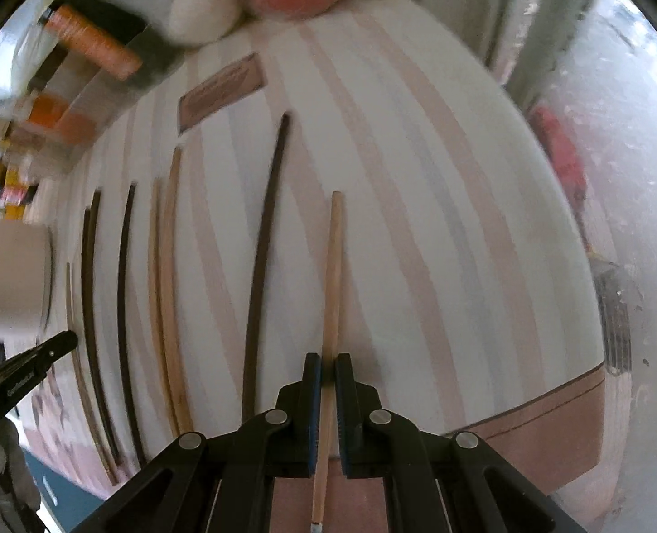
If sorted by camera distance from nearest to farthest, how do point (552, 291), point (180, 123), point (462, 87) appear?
point (552, 291) < point (462, 87) < point (180, 123)

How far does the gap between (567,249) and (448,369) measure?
9.8cm

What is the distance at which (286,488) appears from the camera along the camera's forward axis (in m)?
0.12

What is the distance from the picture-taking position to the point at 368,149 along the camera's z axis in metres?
0.15

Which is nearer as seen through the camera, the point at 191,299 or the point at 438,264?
the point at 438,264

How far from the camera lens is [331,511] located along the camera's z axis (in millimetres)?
110

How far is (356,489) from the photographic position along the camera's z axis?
11.0cm

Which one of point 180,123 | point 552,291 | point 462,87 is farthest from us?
point 180,123

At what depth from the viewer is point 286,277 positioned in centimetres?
14.5

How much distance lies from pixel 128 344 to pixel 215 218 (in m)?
0.12

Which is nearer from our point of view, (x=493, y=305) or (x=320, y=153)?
(x=493, y=305)

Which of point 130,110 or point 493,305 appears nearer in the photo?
point 493,305

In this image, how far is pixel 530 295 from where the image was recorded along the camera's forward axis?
0.12m

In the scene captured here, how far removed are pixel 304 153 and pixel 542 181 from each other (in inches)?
5.55

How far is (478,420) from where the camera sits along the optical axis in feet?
0.37

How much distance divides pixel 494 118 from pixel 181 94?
0.777 feet

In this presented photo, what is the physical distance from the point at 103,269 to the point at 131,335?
0.214ft

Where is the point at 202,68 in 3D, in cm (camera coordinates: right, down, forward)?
(-10.9, -17.7, 18.1)

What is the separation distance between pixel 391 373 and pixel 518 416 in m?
0.07

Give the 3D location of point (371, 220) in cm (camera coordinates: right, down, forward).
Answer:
(2.2, -2.4, 14.0)

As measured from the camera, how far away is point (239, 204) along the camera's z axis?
0.514ft

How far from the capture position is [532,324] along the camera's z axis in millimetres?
114

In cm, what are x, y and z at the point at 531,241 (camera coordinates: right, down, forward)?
(10.8, -1.6, 12.0)
